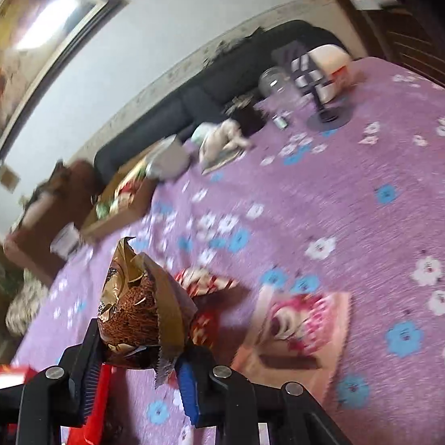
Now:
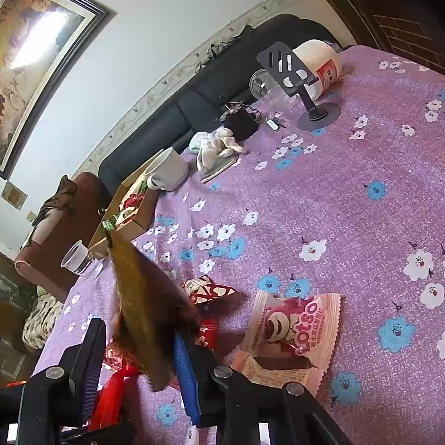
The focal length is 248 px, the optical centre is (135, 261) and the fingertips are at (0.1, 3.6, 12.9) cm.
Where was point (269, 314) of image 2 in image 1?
[275, 309]
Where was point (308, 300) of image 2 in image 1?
[318, 298]
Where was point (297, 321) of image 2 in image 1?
[305, 318]
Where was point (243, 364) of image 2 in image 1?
[245, 362]
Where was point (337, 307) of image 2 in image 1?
[346, 307]
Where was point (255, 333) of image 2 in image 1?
[259, 329]
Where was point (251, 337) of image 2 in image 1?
[253, 333]
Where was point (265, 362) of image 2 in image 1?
[270, 360]
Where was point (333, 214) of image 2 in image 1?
[342, 214]
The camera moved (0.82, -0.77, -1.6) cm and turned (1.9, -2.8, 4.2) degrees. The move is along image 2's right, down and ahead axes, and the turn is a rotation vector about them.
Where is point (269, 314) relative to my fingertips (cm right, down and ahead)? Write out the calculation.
Same point in image 1: (275, 309)
Lens distortion: too large to triangulate
Estimated depth ≈ 15.8 cm
Right of the camera ≈ 9.7 cm
Down from the camera ≈ 3.8 cm
From the fingertips = (right, down, depth) − fingertips = (9.7, 3.8, 15.8) − (0.1, 3.6, 12.9) = (9.6, 0.2, 2.9) cm
Would the fingertips close on that exact spot? no
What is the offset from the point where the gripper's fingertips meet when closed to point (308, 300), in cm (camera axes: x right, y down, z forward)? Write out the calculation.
Same point in image 1: (318, 298)
Lens distortion: too large to triangulate
Estimated depth ≈ 13.2 cm
Right of the camera ≈ 11.3 cm
Down from the camera ≈ 2.6 cm
From the fingertips = (right, down, depth) − fingertips = (11.3, 2.6, 13.2) − (0.1, 3.6, 12.9) = (11.2, -1.0, 0.3) cm
Would the fingertips close on that exact spot? no
